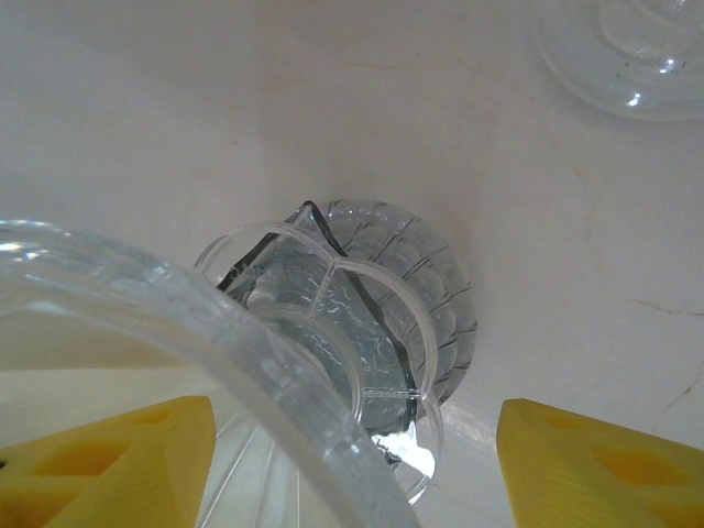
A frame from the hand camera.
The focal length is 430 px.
Please tell me the depth of point <152, 180> as seen from the camera. Report lengths in mm. -> 243
From the viewpoint of this shot, is point <504, 189> under 100 millimetres away? Yes or no? -> No.
Between point <152, 180> and point <657, 317>, what's the distance in mm? -> 261
